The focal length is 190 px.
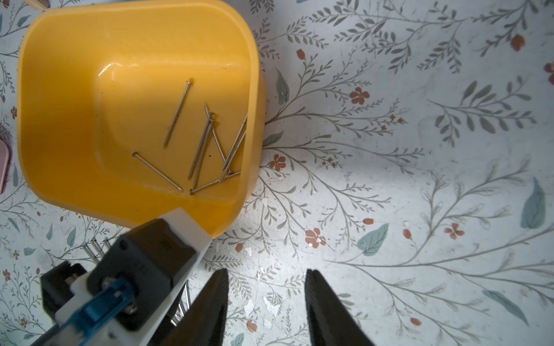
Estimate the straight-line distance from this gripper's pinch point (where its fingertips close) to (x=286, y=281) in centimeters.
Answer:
11.7

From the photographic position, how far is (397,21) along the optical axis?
0.162 m

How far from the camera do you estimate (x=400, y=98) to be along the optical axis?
16.3cm

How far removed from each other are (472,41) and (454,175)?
9.7cm

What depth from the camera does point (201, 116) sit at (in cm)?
20.8

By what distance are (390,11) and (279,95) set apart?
11.1 centimetres

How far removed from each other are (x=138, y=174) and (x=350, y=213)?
242mm

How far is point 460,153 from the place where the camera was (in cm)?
15.4

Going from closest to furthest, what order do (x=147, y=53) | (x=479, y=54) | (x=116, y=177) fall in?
(x=479, y=54)
(x=147, y=53)
(x=116, y=177)

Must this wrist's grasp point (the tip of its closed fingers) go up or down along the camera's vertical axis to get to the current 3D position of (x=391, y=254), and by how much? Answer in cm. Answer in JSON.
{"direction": "down", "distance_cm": 1.9}

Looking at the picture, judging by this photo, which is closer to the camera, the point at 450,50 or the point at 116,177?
the point at 450,50

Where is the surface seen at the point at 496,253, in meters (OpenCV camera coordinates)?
(0.178, 0.061, 0.151)

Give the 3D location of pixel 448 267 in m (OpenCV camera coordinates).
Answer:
(0.148, 0.076, 0.160)

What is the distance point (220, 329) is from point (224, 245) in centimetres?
13.4

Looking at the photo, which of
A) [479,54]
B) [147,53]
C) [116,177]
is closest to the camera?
[479,54]

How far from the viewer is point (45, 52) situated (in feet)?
0.604

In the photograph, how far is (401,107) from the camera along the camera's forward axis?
0.163 m

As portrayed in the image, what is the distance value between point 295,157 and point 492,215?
16.0 cm

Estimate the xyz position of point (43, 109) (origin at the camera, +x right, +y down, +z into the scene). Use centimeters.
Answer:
(-23.0, -5.7, 19.6)

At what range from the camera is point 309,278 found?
89 millimetres

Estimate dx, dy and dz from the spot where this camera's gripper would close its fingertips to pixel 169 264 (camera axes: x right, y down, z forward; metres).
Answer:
(-0.050, -0.006, 0.001)

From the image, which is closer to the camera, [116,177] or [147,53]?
[147,53]

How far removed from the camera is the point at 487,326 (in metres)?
0.155

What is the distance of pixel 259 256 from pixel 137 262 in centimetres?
12.8

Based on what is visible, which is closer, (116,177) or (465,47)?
(465,47)

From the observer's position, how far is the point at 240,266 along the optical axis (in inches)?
8.23

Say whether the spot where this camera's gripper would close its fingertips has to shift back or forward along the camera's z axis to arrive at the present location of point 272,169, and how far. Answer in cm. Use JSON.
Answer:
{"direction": "forward", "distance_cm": 9.9}
